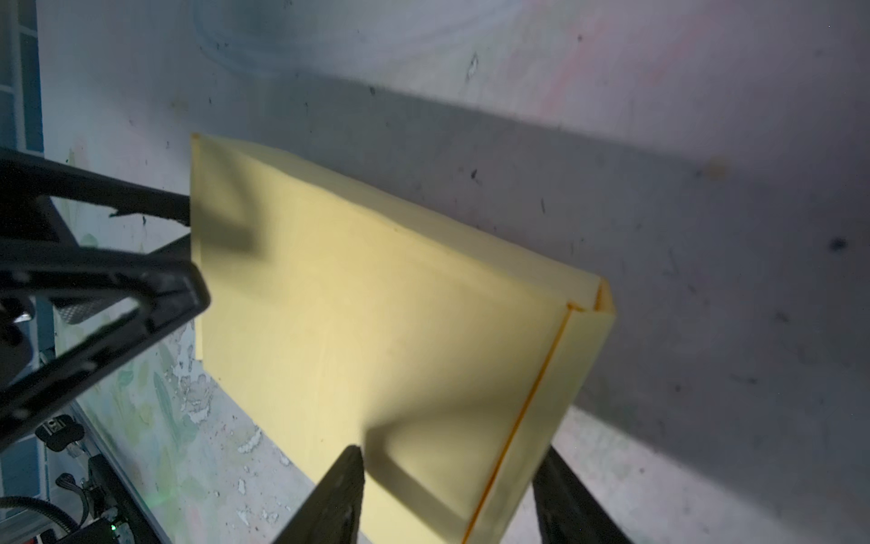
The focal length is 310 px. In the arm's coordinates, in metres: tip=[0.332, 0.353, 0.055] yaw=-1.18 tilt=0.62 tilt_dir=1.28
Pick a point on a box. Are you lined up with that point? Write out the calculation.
Box: pixel (376, 306)
Where the gripper would land if lowered vertically: (439, 460)
Offset right in the picture ≈ -0.015 m
Offset up in the picture ≈ 0.045 m
Picture right, in the arm's axes = (cos(yaw), sin(yaw)) = (cos(-1.18), sin(-1.18)) = (0.381, -0.925)
Picture up, in the arm's axes = (-sin(yaw), cos(yaw)) = (0.925, 0.381)
Move = offset right × picture right + offset up × picture up = -0.015 × (0.381, -0.925) + 0.045 × (0.925, 0.381) = (0.036, 0.031) m
Target = tip + move = (0.332, 0.353) + (0.036, 0.031) = (0.368, 0.384) m
Length of the move = √(0.036² + 0.031²) = 0.048 m
Lined up (within 0.02 m)? 0.048 ≥ 0.02, so no
